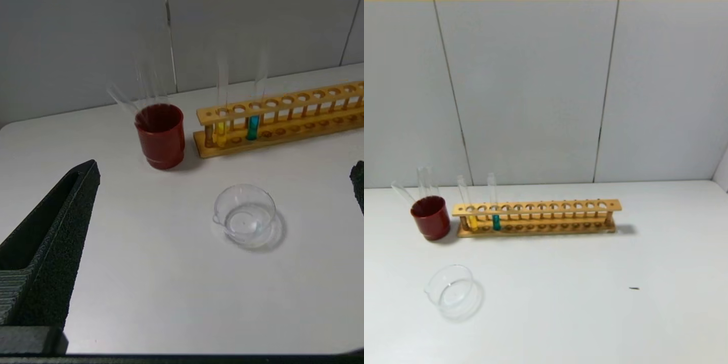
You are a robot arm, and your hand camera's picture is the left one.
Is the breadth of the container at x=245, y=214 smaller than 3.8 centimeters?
no

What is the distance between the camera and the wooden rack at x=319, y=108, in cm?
60.3

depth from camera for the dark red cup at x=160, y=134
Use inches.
20.0

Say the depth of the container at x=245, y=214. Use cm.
50.3

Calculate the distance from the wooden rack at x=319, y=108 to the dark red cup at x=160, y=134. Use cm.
30.4

